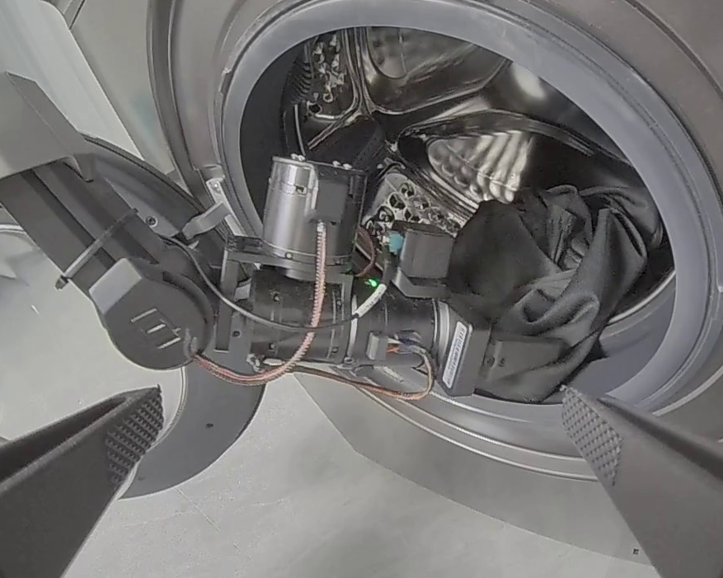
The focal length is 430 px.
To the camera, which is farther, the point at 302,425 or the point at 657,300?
the point at 302,425

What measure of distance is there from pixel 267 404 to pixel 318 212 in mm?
764

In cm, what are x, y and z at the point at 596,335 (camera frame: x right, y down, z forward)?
(17.6, 4.1, 30.7)

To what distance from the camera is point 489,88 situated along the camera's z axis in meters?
0.43

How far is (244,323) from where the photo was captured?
0.23 m

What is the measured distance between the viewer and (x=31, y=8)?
1.31m

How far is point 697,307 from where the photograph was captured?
0.530 ft

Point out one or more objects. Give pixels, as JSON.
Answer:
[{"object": "garment", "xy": [551, 290]}]

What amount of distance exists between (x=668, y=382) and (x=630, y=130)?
150 mm

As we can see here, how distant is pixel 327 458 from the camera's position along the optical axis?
29.54 inches

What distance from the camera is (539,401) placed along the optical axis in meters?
0.32

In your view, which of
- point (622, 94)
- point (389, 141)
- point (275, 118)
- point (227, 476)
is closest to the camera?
point (622, 94)

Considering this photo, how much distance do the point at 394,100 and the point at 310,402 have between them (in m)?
0.60

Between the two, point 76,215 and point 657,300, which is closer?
point 76,215

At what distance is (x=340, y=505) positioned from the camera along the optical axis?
0.67 m

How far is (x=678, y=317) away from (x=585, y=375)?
13.5 centimetres

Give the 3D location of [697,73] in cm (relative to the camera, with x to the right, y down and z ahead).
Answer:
(10.9, -6.1, 10.3)

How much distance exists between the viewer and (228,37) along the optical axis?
0.21m
